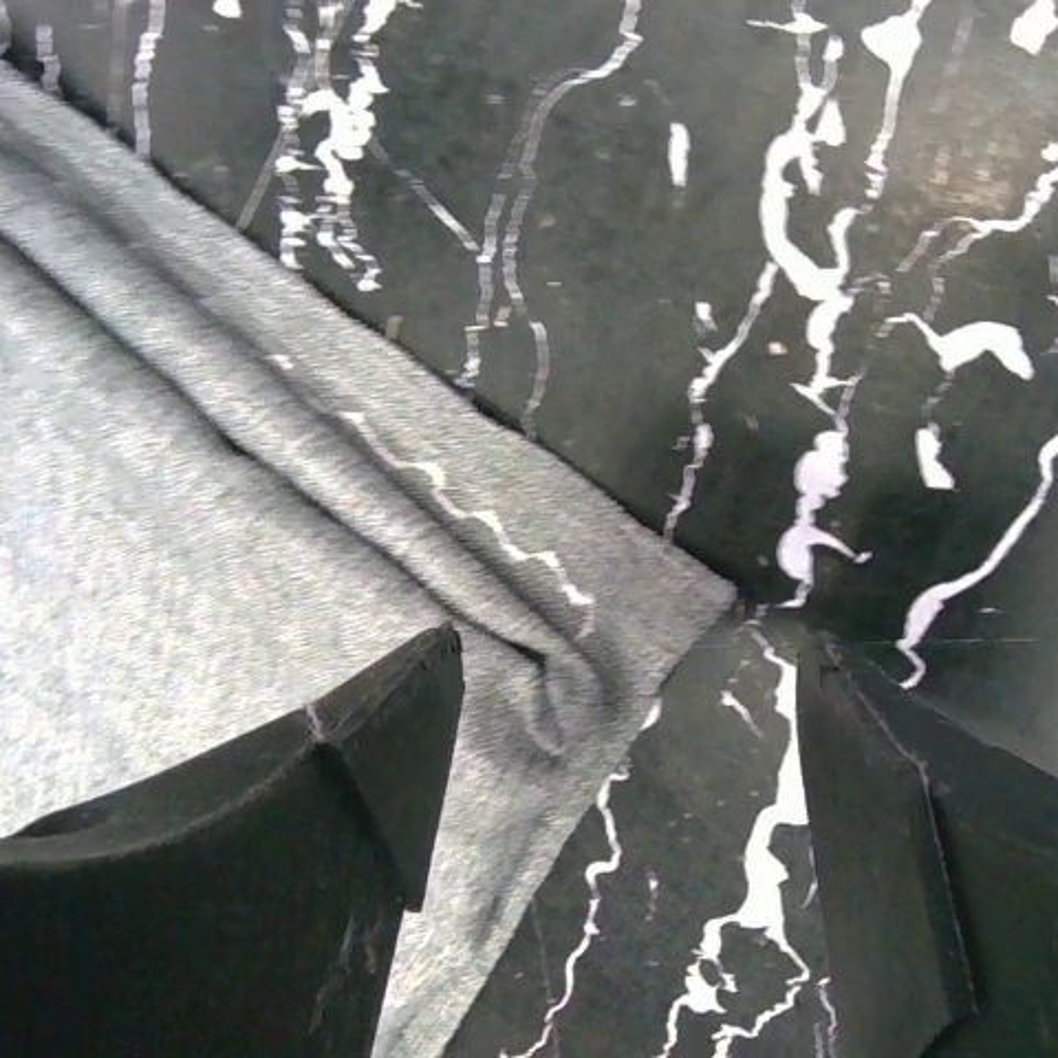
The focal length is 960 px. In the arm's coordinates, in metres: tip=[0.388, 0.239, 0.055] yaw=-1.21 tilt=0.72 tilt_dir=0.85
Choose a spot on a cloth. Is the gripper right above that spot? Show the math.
Cloth: at (135, 494)
Where the gripper would land: (708, 581)
Gap right in the picture ~ -0.141 m
Gap up in the picture ~ 0.009 m
Picture right, in the arm's axes = (cos(yaw), sin(yaw)) = (cos(-1.21), sin(-1.21)) = (0.353, -0.936)
Picture up, in the arm's axes = (-sin(yaw), cos(yaw)) = (0.936, 0.353)
Move = gap right * picture right + gap up * picture up = -0.141 * (0.353, -0.936) + 0.009 * (0.936, 0.353) = (-0.041, 0.135) m
Target = tip + move = (0.388, 0.239) + (-0.041, 0.135) = (0.347, 0.374) m
Distance to move = sqrt((-0.041)**2 + 0.135**2) = 0.141 m
Lined up (within 0.02 m)? 0.141 >= 0.02, so no
